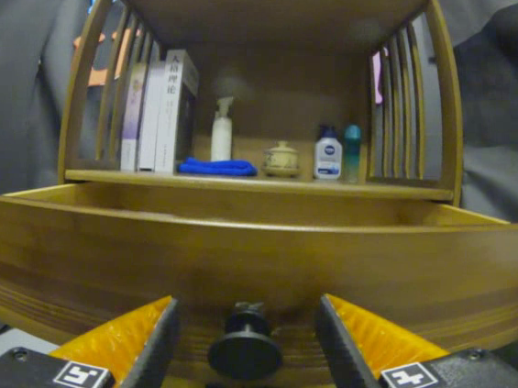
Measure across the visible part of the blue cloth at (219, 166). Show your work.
Physical span ≈ 14.0 cm
Opposite edges: (181, 164), (256, 169)
Span in the image = √((256 − 181)² + (169 − 164)²) = 75 px
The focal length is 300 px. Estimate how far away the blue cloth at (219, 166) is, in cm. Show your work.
Depth = focal length × physical span / span in the image = 300 × 14.0 / 75 = 56.0 cm
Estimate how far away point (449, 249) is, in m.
0.141
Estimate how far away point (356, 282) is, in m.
0.144
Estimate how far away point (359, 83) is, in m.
0.662
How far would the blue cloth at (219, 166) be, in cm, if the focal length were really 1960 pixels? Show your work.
Depth = focal length × physical span / span in the image = 1960 × 14.0 / 75 = 365.9 cm
